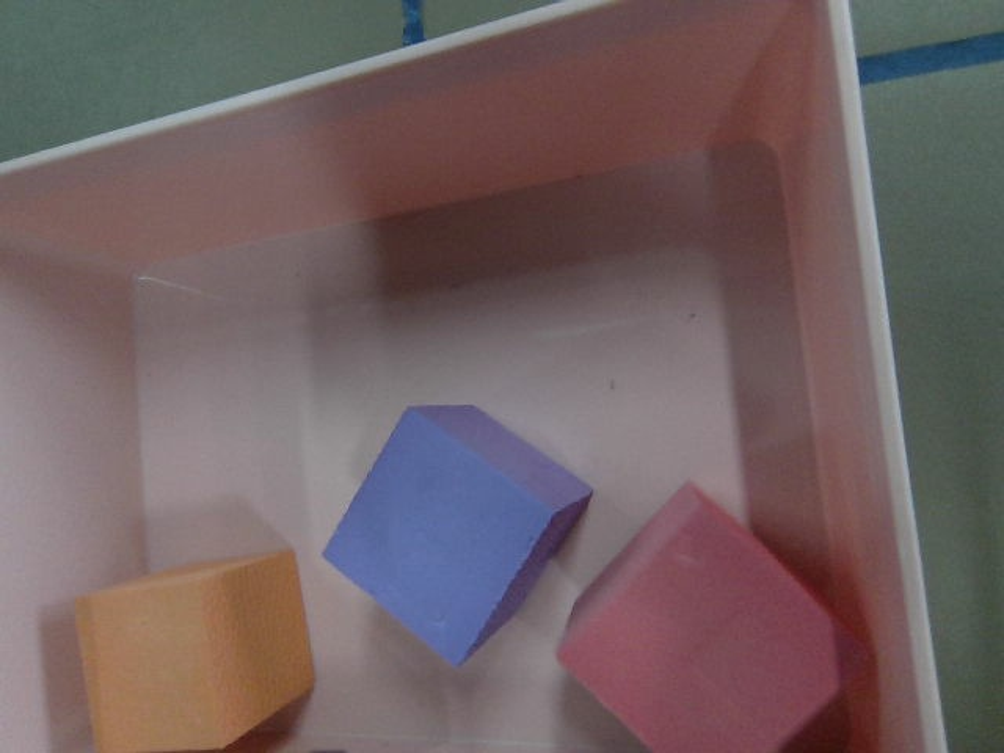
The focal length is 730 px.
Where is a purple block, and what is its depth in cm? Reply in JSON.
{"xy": [447, 534], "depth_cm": 23.5}
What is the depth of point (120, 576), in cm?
33.7
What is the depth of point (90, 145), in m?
0.239
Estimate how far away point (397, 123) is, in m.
0.237
